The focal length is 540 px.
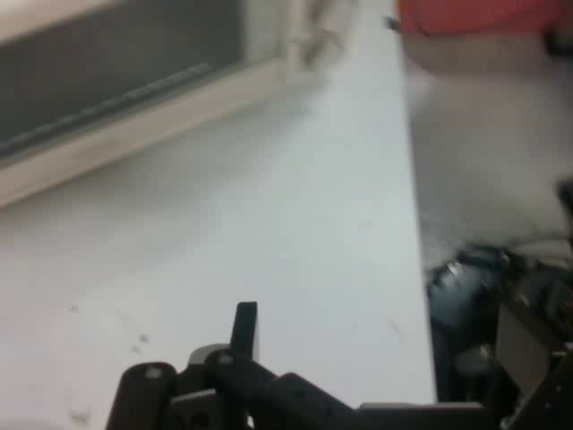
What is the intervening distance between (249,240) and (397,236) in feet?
0.44

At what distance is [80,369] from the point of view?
0.44 m

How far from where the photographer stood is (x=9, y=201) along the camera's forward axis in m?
0.46

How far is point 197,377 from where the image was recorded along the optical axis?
0.426 feet

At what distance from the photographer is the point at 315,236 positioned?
1.595ft

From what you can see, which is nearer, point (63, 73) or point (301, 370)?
point (63, 73)

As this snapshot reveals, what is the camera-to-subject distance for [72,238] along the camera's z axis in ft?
1.56

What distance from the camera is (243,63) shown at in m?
0.43

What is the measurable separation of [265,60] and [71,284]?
0.816 ft

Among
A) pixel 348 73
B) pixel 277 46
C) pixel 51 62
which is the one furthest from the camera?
pixel 348 73

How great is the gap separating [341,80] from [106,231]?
26.7 centimetres

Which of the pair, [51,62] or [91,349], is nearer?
[51,62]

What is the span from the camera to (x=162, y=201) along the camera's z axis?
49.0cm

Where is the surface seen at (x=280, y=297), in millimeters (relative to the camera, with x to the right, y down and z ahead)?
(-6, 72, 467)

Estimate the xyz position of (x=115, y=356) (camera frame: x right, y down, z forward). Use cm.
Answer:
(-14.0, 11.6, 44.5)

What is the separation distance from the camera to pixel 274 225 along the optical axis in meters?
0.49

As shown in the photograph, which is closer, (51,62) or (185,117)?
(51,62)

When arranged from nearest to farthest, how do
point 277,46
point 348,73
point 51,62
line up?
1. point 51,62
2. point 277,46
3. point 348,73

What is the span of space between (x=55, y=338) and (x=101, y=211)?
0.11 meters

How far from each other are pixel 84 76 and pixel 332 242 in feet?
0.80

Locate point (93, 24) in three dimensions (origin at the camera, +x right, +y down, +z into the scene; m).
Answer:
(-0.117, -0.115, 0.332)

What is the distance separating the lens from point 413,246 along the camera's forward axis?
0.49m

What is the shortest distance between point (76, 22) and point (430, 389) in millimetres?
380
